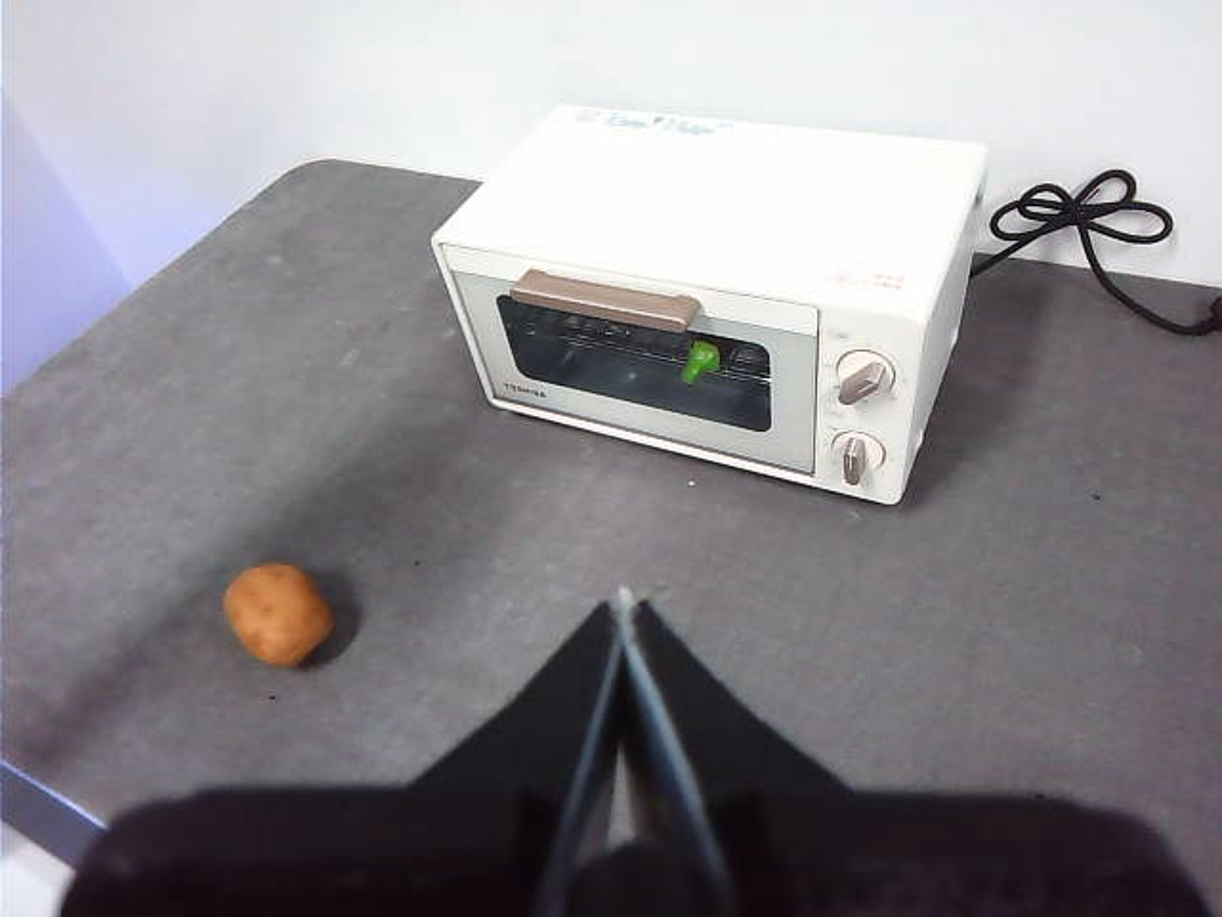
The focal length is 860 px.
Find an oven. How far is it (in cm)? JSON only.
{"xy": [716, 298], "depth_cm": 56.2}
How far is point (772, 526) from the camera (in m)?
0.670
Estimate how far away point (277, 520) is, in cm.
73.2
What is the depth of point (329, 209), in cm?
107.1
